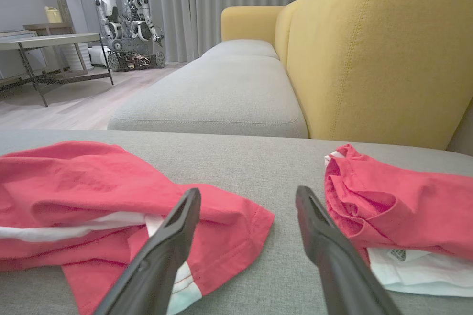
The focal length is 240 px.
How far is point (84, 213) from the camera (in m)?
0.179
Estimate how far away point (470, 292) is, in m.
0.177
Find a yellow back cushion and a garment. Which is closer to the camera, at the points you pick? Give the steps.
Yellow back cushion: at (391, 42), depth ≈ 43.1 cm
Garment: at (62, 203), depth ≈ 17.4 cm
Compare the depths: 17.4 < 43.1
Closer to the camera: garment
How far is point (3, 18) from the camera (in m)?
2.087
